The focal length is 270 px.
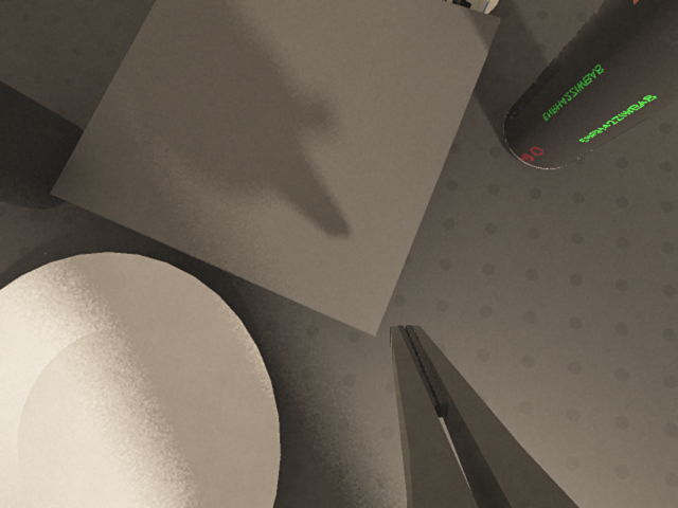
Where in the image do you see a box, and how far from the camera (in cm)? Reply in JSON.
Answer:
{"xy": [284, 139], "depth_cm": 16.0}

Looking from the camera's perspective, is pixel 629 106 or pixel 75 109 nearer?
pixel 629 106

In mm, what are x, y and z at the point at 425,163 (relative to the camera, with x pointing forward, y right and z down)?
(153, 50, -52)

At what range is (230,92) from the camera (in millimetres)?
166

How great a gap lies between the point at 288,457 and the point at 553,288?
19.4 cm

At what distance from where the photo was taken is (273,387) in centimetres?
16.8

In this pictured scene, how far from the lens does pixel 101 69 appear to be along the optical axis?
0.674 ft

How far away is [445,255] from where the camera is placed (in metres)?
0.173

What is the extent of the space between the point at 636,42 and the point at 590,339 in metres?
0.150

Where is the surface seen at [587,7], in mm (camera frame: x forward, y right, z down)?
(189, 176, -174)

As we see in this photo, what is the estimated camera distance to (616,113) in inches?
4.70

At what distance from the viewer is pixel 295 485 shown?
6.32 inches

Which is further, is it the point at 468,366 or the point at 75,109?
the point at 75,109

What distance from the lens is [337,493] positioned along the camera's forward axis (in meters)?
0.159

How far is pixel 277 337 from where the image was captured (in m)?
0.172

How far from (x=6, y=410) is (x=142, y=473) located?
0.098 metres

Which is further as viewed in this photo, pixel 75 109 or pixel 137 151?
pixel 75 109

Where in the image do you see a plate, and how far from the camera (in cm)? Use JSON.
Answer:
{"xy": [130, 392], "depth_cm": 16.9}

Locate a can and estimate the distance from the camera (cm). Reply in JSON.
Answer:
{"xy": [599, 84], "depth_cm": 11.4}

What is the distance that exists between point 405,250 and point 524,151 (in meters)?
0.102
